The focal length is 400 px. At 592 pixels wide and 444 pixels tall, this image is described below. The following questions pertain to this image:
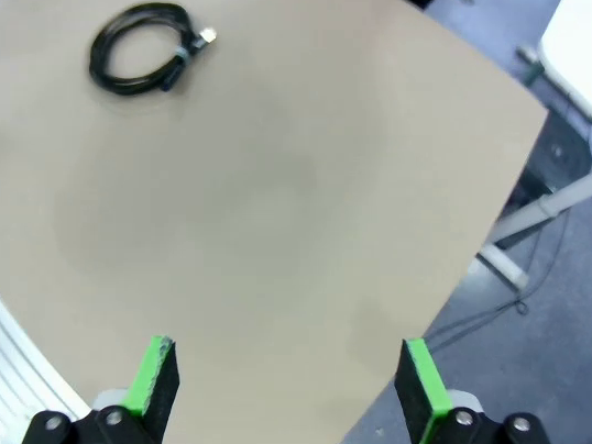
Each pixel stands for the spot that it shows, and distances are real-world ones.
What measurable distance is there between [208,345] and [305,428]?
12.0 centimetres

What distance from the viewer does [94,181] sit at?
381mm

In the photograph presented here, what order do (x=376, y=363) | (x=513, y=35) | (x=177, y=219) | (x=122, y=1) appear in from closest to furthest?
1. (x=376, y=363)
2. (x=177, y=219)
3. (x=122, y=1)
4. (x=513, y=35)

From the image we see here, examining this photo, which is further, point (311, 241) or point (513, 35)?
point (513, 35)

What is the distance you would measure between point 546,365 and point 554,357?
0.048 meters

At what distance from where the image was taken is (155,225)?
37.3cm

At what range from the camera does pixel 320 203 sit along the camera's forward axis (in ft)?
1.268

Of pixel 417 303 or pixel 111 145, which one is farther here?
pixel 111 145

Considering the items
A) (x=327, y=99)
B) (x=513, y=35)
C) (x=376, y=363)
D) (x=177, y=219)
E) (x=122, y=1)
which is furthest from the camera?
(x=513, y=35)

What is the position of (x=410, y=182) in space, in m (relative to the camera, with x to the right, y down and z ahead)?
(0.119, -0.040, 0.397)

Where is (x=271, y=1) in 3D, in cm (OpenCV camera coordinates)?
(-2.8, -27.9, 44.9)

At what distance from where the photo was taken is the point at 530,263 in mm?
1335

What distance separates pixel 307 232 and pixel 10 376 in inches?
19.58

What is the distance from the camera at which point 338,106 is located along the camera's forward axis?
414 mm

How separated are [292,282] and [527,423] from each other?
0.292 metres

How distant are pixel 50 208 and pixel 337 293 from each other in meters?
0.315

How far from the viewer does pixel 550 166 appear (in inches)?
37.03

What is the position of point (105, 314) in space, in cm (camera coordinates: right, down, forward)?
(-18.6, 9.1, 35.0)

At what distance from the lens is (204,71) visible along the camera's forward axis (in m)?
0.418

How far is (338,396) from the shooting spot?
344 mm

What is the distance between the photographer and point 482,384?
122.6 cm

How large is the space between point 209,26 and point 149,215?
0.798 ft

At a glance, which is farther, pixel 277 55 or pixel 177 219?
pixel 277 55
